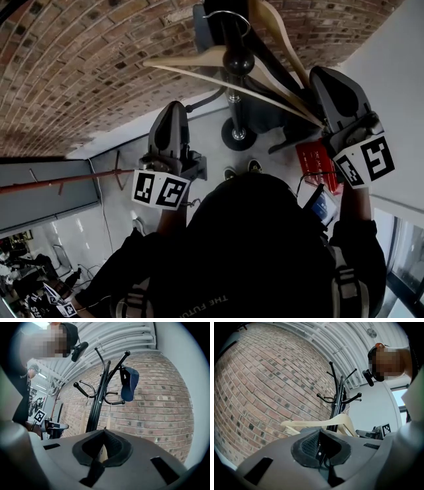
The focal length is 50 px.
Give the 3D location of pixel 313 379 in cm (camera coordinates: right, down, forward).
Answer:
(-6.4, -32.0, 56.0)

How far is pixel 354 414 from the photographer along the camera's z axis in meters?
1.027

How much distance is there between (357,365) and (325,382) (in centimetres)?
129.3

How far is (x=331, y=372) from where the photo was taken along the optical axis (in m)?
0.858

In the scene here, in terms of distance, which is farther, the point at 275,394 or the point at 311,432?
the point at 275,394

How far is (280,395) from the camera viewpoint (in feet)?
1.081

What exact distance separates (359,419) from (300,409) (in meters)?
1.170

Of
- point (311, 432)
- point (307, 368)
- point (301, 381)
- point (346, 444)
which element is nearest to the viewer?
point (346, 444)

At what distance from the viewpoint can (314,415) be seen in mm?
510

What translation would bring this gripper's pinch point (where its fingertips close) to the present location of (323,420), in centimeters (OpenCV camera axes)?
(3.8, 11.4, 46.2)

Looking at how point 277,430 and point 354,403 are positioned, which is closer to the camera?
point 277,430

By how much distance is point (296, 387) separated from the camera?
41.5cm

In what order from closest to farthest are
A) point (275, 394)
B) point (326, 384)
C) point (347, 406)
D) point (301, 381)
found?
point (275, 394)
point (301, 381)
point (326, 384)
point (347, 406)

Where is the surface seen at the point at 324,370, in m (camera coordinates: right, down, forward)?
(0.087, -0.585, 0.723)

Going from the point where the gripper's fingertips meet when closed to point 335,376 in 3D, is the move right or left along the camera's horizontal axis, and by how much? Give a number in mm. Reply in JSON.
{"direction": "right", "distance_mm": 90}

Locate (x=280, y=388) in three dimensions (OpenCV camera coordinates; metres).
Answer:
(-0.315, -0.140, 0.328)

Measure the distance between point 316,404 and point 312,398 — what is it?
7.5cm

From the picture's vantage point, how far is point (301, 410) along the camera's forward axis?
428mm

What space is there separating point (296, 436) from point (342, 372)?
147.7 cm

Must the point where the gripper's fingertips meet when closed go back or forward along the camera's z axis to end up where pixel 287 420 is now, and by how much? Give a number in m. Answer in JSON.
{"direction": "forward", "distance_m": 0.235}

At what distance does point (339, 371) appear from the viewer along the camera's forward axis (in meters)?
1.064

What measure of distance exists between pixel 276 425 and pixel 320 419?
0.415 m

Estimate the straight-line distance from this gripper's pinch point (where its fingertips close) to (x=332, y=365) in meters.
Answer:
0.315

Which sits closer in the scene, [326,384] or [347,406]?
[326,384]

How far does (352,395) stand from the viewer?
4.290 ft

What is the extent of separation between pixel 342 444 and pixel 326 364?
45.69 inches

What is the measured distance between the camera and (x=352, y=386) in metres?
1.192
